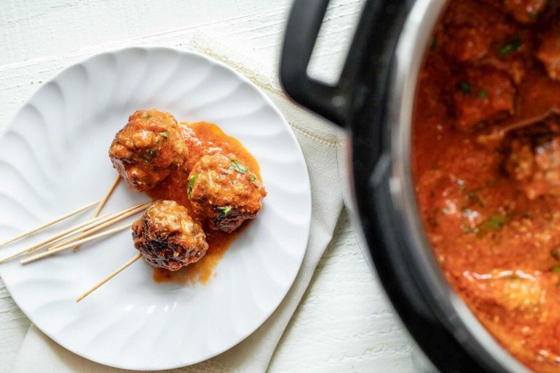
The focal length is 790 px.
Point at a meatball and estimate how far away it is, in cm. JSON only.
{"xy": [505, 289], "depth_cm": 37.3}
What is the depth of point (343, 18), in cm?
48.3
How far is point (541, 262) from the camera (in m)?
0.385
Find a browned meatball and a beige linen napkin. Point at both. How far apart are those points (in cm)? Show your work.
Browned meatball: at (147, 149), depth ≈ 45.1 cm
Beige linen napkin: at (320, 235), depth ≈ 47.6 cm
Offset across the image ≈ 11.2 cm
Depth offset = 47.6 - 45.1 = 2.5 cm
Total distance = sqrt(offset across the image^2 + depth offset^2) = sqrt(11.2^2 + 2.5^2) = 11.5 cm
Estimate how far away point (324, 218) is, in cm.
47.6
